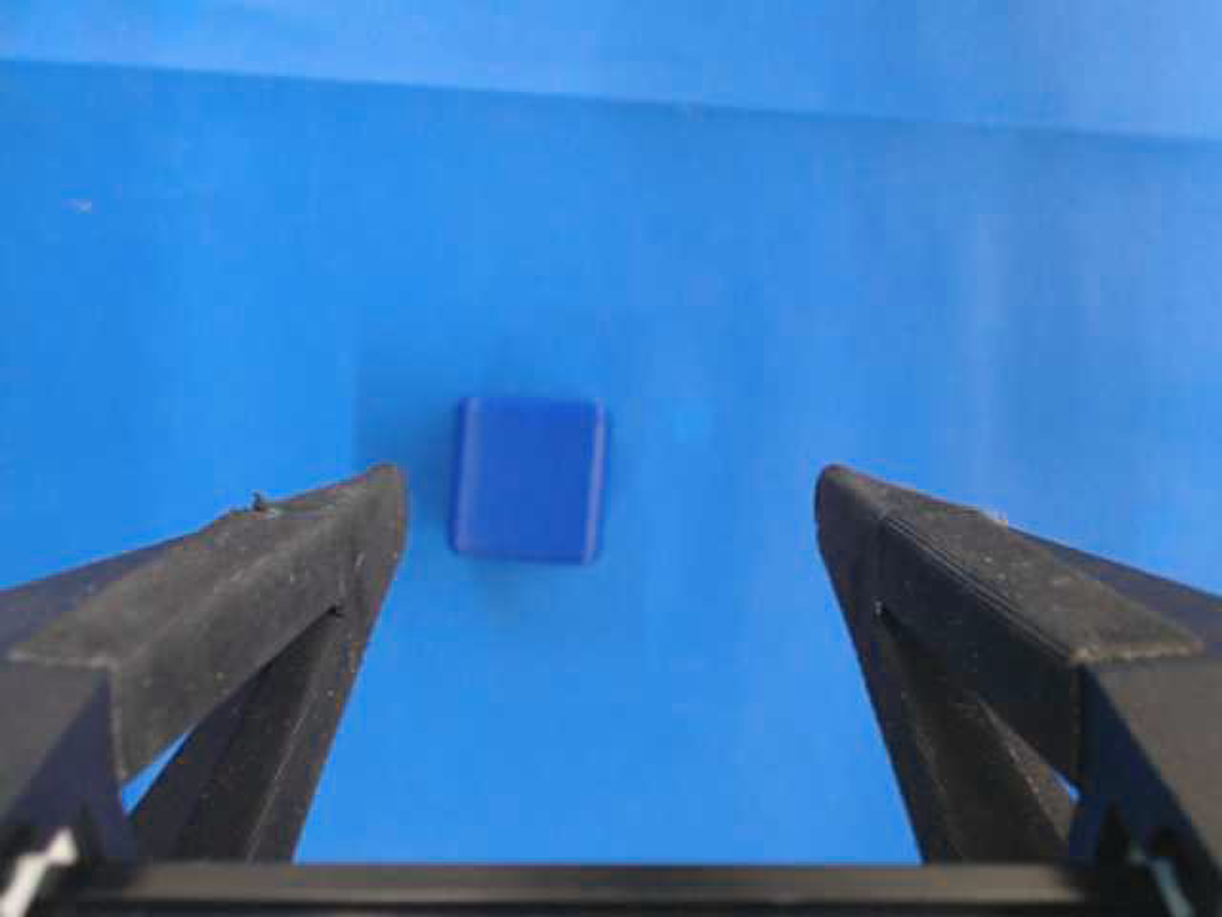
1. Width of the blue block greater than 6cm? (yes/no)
No.
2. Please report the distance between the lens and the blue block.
29.9cm.
